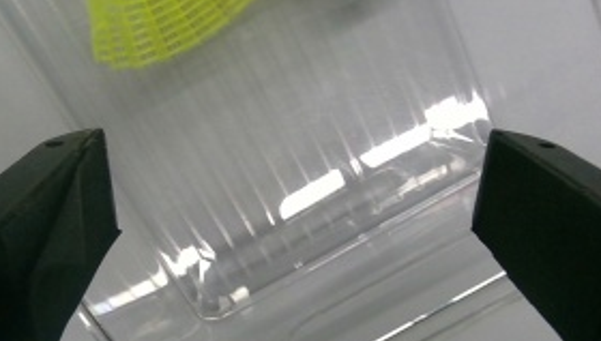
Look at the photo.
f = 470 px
Distance from the spot at pixel (80,337) to the spot at pixel (220,196) in inches? Leave out the unit.
3.5

Seen from the camera, which is farther off, the spot at pixel (458,73) or the spot at pixel (3,245)?
spot at pixel (458,73)

Depth estimate for the spot at pixel (80,337), please. (Unit: inches) Leave out the unit.
7.7

Nearer to camera: the spot at pixel (5,245), or the spot at pixel (441,215)?
spot at pixel (5,245)

